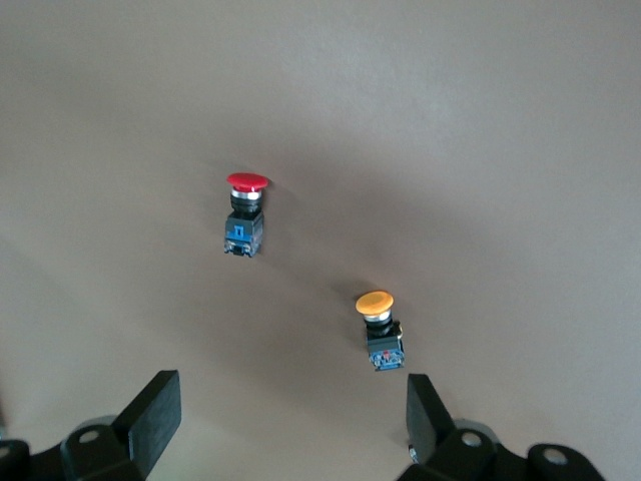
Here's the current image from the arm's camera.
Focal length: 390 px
the red button at (246,215) depth value (centimeters): 37.8
the orange button at (380,333) camera distance (centimeters): 40.0
pixel (108,70) camera depth (centimeters): 37.9
farther item, pixel (175,409) vs pixel (508,382): pixel (508,382)
d(the orange button at (380,333), pixel (108,70)) (centimeters): 37.8
pixel (18,73) observed depth (centimeters): 39.0
distance camera to pixel (315,289) (centimeters): 42.4
